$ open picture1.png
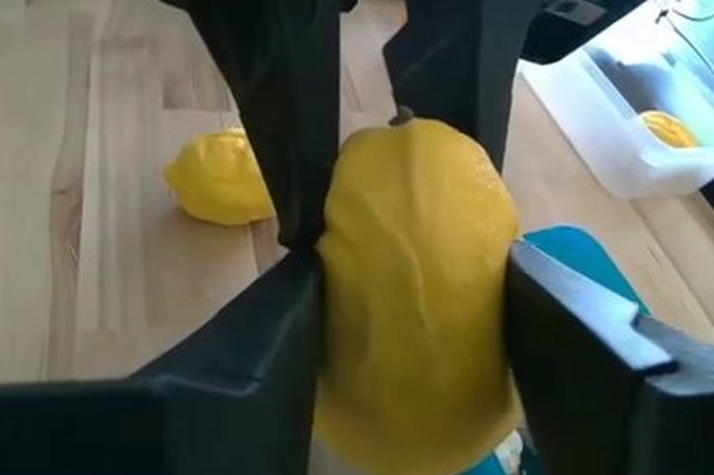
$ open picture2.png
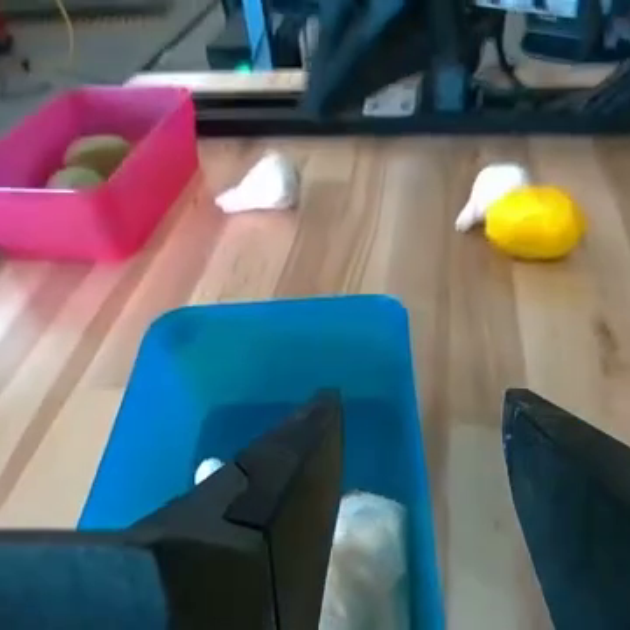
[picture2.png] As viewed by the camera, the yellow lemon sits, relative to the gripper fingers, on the right.
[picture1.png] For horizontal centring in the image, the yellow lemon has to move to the right.
